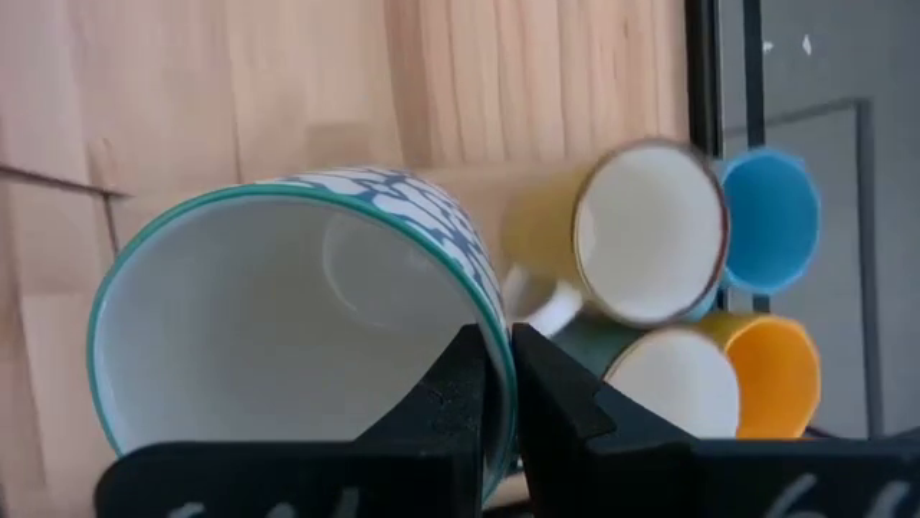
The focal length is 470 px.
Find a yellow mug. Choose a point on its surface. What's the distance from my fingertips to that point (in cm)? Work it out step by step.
Where the fingertips would meet: at (503, 343), depth ≈ 10.9 cm
Yellow mug: at (614, 228), depth ≈ 23.0 cm
Forward = object depth - fingertip depth = 23.0 - 10.9 = 12.1 cm
Right of the fingertips ≈ 6.7 cm
Down from the fingertips ≈ -3.6 cm
Total distance = sqrt(forward^2 + right^2 + down^2) = sqrt(12.1^2 + 6.7^2 + (-3.6)^2) = 14.3 cm
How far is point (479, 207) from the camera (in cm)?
33.2
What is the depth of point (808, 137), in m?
1.524
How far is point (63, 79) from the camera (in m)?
0.293
